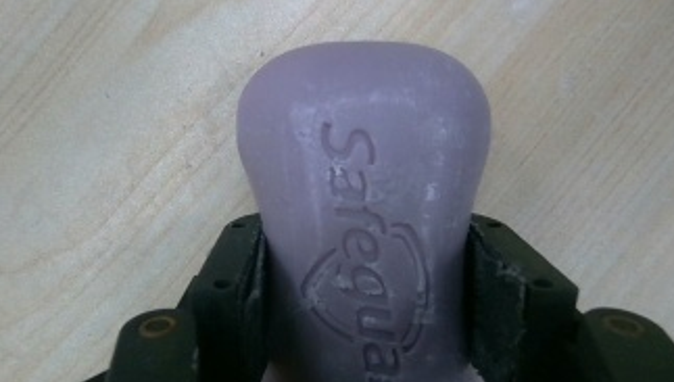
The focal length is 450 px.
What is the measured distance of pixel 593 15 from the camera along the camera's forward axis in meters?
0.12

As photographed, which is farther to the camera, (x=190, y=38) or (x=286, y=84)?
(x=190, y=38)

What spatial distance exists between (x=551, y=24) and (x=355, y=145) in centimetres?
7.7

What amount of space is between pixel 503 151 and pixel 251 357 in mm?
82

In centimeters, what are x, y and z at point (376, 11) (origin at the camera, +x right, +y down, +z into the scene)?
(1.0, -4.5, 11.7)

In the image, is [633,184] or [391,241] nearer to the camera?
[391,241]

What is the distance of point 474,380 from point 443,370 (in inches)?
0.40

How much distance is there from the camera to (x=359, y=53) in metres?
0.08

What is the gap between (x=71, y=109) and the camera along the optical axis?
4.26 inches

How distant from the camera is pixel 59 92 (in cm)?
10.8

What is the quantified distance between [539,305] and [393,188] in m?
0.03

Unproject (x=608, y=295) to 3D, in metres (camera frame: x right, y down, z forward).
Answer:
(0.072, 0.028, 0.120)

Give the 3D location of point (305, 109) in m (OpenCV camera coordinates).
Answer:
(-0.005, -0.014, 0.079)

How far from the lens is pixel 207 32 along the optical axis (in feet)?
0.37

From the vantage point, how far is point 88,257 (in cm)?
10.7

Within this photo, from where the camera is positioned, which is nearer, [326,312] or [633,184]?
[326,312]

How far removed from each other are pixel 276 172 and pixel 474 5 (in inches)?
2.92

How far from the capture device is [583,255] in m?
0.12

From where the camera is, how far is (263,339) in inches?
3.31

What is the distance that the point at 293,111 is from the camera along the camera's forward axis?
0.08 metres
